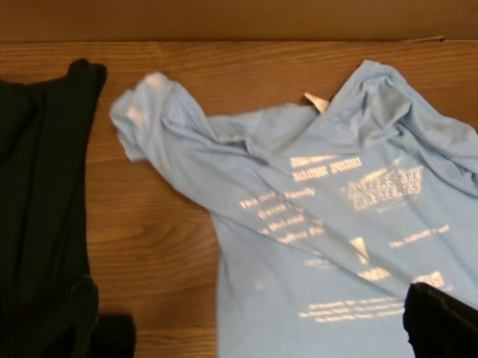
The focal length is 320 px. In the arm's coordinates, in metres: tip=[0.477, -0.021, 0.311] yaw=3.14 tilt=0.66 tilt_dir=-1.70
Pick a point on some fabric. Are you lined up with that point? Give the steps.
Fabric: pixel (361, 195)
Spot straight below the gripper: (226, 257)
Offset right in the image: about 0.180 m
Offset up in the image: about 0.081 m
Image right, in the arm's axes = (cos(yaw), sin(yaw)) = (cos(3.14), sin(3.14)) = (-1.000, 0.002)
Image up, in the arm's axes = (-sin(yaw), cos(yaw)) = (-0.002, -1.000)
Move = offset right * image right + offset up * image up = 0.180 * (-1.000, 0.002) + 0.081 * (-0.002, -1.000) = (-0.180, -0.081) m
Target = tip + move = (0.477, -0.021) + (-0.180, -0.081) = (0.297, -0.102) m
Length of the move = sqrt((-0.180)^2 + (-0.081)^2) = 0.197 m
Lined up (within 0.02 m)? 0.197 >= 0.02, so no
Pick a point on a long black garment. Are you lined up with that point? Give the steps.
Long black garment: pixel (11, 127)
Spot straight below the gripper: (226, 257)
Offset right in the image: about -0.264 m
Offset up in the image: about 0.152 m
Image right, in the arm's axes = (cos(yaw), sin(yaw)) = (cos(3.14), sin(3.14)) = (-1.000, 0.002)
Image up, in the arm's axes = (-sin(yaw), cos(yaw)) = (-0.002, -1.000)
Move = offset right * image right + offset up * image up = -0.264 * (-1.000, 0.002) + 0.152 * (-0.002, -1.000) = (0.264, -0.153) m
Target = tip + move = (0.477, -0.021) + (0.264, -0.153) = (0.741, -0.174) m
Length of the move = sqrt(0.264^2 + (-0.153)^2) = 0.305 m
Lined up (within 0.02 m)? 0.305 >= 0.02, so no
